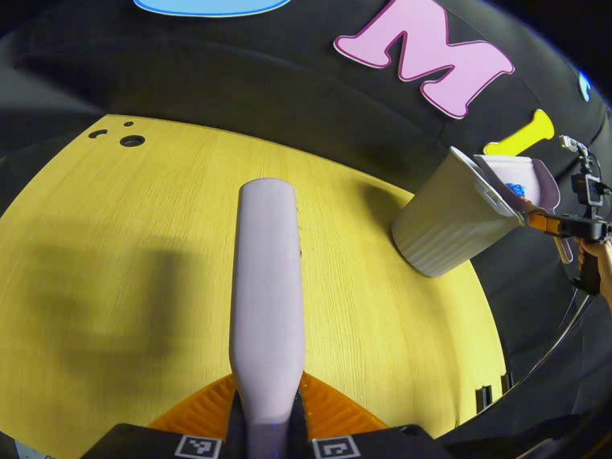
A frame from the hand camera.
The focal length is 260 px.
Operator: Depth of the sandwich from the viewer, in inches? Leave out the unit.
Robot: not in this picture
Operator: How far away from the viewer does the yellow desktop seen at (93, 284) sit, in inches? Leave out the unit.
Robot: 8.4
